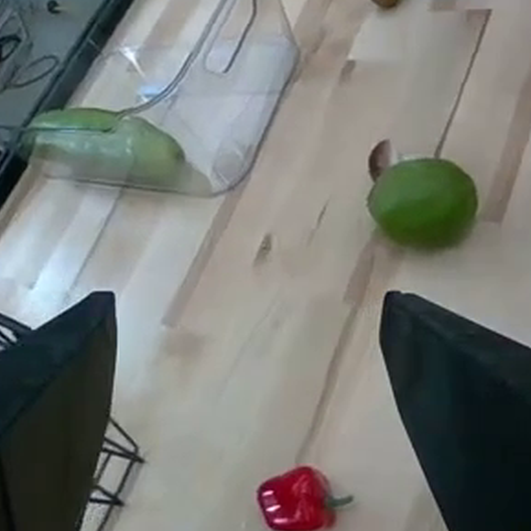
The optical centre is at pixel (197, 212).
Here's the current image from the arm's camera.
- What translation vector, in cm, points from the camera to the small red pepper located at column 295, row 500? Axes: x right, y down, z forward.
= (4.4, 13.0, 26.5)
